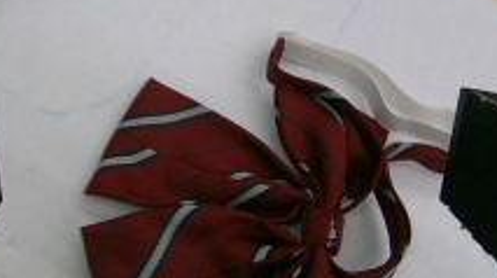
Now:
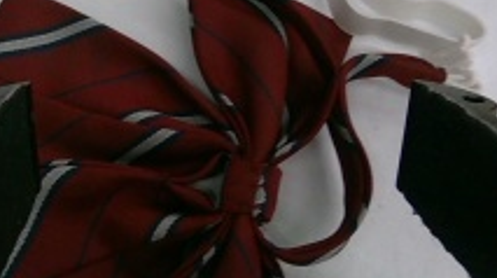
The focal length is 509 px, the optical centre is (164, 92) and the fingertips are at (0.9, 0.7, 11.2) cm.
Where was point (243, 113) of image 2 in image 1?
[317, 176]
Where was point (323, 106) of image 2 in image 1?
[372, 176]
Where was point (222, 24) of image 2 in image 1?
[299, 116]
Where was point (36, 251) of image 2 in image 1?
[168, 265]
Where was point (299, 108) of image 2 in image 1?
[354, 178]
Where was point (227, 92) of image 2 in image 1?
[305, 161]
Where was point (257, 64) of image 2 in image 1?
[326, 144]
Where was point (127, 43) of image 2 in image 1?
[230, 125]
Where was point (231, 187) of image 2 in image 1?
[311, 227]
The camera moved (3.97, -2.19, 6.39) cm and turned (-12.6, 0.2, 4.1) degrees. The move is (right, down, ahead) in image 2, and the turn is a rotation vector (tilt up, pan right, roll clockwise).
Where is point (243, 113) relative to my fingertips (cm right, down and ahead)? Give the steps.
Same point in image 1: (317, 176)
Lens distortion: small
With the camera's turn undone = (317, 176) rotated by (12.6, -0.2, -4.1) degrees = (315, 52)
Parallax in x = 315 − 243 = 72 px
Pixels from centre = 315 − 164 = 151 px
Depth = (focal length × move right − pixels from centre × move ahead) / parallax = (509 × 3.97 − 151 × 6.39) / 72 = (2020.73 − 964.89) / 72 = 1055.84 / 72 = 14.7 cm
Right of the camera = (x − centre x) × depth / focal length = (243 − 164) × 14.7 / 509 = 2.3 cm
Down from the camera = (y − centre y) × depth / focal length = (113 − 92) × 14.7 / 509 = 0.6 cm
From the fingertips = (right, down, depth) − fingertips = (2.3, 0.6, 14.7) − (0.9, 0.7, 11.2) = (1.4, -0.1, 3.5) cm
Between the fingers? no
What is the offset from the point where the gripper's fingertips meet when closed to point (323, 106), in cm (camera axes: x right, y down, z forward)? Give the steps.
Same point in image 1: (372, 176)
Lens distortion: small
With the camera's turn undone = (372, 176) rotated by (12.6, -0.2, -4.1) degrees = (370, 48)
Parallax in y = 48 − 106 = -58 px
Pixels from centre = 48 − 92 = -44 px
Depth = (focal length × move down − pixels from centre × move ahead) / parallax = (509 × (-2.19) − (-44) × 6.39) / (-58) = (-1114.71 − (-281.16)) / (-58) = -833.55 / (-58) = 14.4 cm
Right of the camera = (x − centre x) × depth / focal length = (323 − 164) × 14.4 / 509 = 4.5 cm
Down from the camera = (y − centre y) × depth / focal length = (106 − 92) × 14.4 / 509 = 0.4 cm
From the fingertips = (right, down, depth) − fingertips = (4.5, 0.4, 14.4) − (0.9, 0.7, 11.2) = (3.6, -0.3, 3.2) cm
Between the fingers? no
